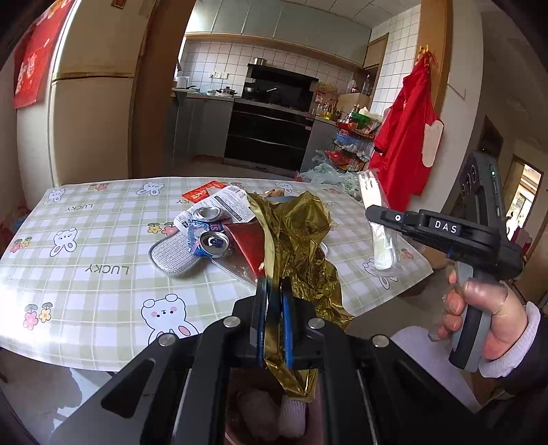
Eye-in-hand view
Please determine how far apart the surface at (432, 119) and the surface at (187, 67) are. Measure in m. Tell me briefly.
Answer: roughly 2.887 m
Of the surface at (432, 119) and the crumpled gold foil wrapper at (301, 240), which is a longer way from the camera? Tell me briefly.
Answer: The surface at (432, 119) is further.
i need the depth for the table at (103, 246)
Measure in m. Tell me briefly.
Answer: The camera is 0.318 m from the table at (103, 246).
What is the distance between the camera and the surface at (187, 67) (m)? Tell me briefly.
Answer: Its depth is about 2.082 m.
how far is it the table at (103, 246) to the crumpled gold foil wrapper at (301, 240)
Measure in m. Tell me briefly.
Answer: Roughly 0.403 m in a straight line.
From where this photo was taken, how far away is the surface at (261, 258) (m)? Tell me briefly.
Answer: 0.361 m, roughly.
